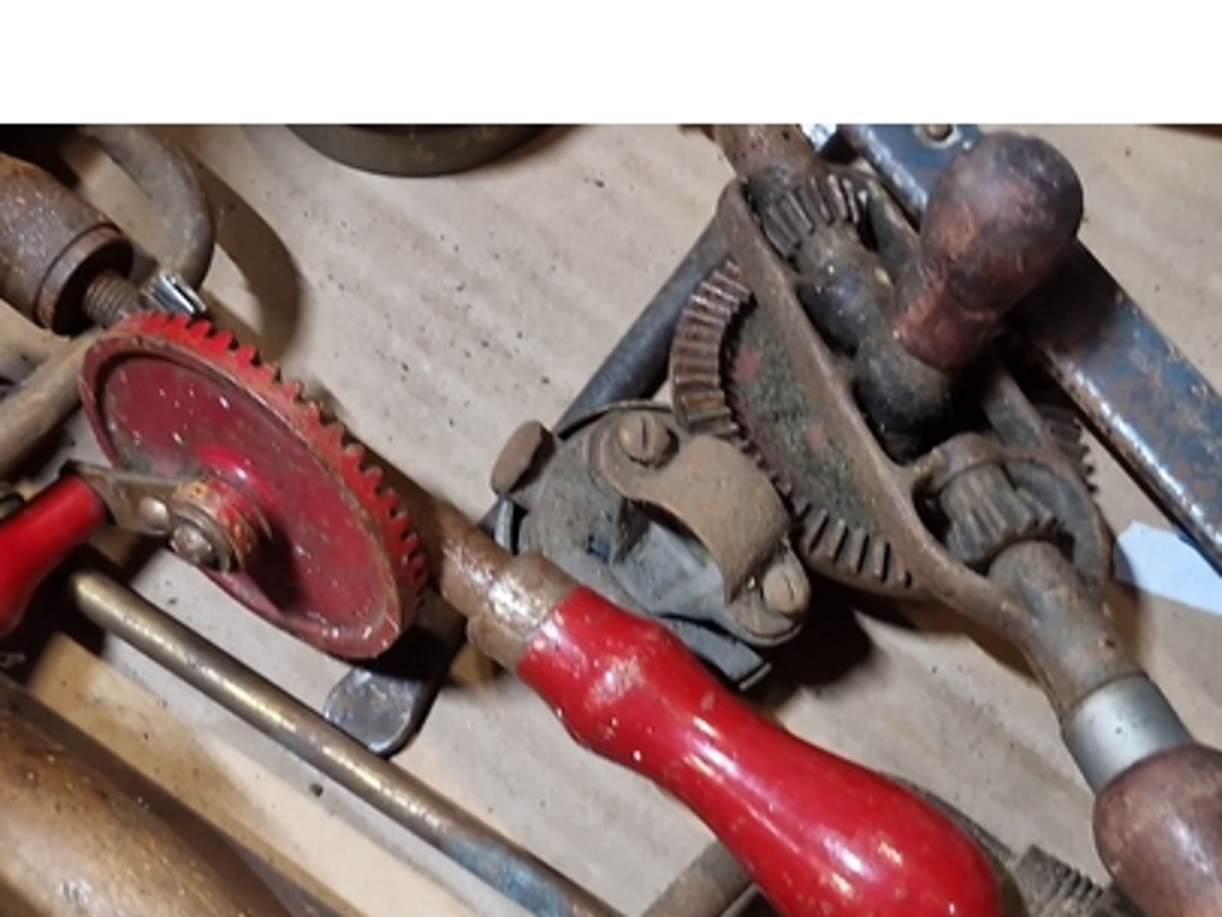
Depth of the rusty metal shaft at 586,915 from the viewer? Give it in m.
0.507 m
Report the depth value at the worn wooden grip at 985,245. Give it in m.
0.450 m
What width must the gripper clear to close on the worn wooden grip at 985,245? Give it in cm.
2.7 cm
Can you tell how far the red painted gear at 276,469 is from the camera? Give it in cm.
47.2 cm
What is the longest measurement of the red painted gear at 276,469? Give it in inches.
3.4 in
